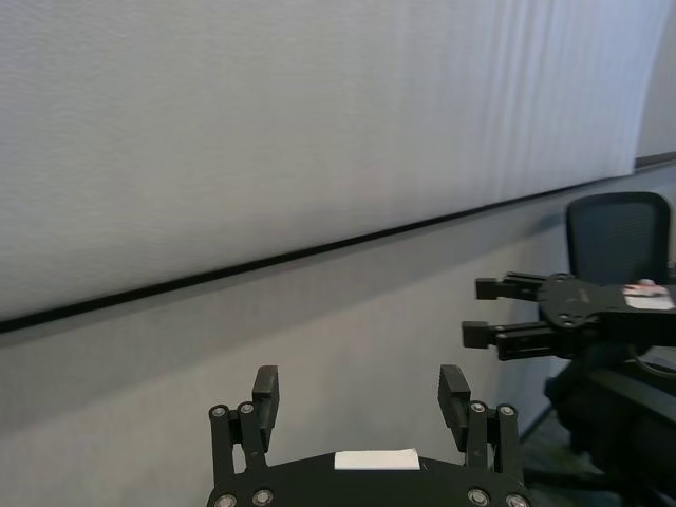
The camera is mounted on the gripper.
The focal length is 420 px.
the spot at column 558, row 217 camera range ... 115.7 centimeters
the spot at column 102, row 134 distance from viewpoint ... 37.6 centimeters
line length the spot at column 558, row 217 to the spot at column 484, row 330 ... 92.0 centimeters
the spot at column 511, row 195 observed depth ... 88.8 centimeters
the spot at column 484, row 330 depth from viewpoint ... 39.9 centimeters
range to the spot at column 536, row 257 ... 112.1 centimeters
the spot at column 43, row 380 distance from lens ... 41.1 centimeters
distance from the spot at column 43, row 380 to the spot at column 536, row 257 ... 110.7 centimeters
